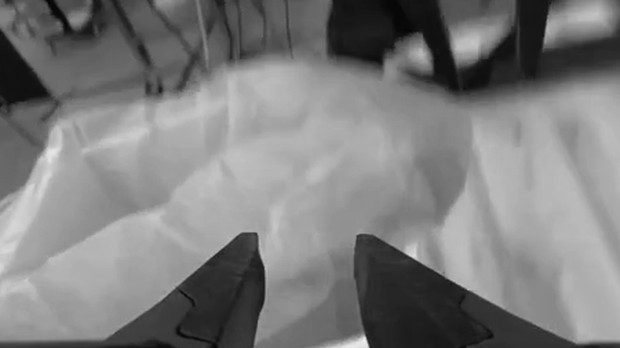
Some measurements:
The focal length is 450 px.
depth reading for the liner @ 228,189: 17.4 cm
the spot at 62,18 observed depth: 398.0 cm
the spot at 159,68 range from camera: 297.8 cm
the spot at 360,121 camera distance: 18.2 cm
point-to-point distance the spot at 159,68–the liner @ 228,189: 306.6 cm
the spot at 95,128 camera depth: 26.2 cm
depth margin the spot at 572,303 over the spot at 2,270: 23.3 cm
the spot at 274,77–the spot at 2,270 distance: 15.4 cm
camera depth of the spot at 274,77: 22.6 cm
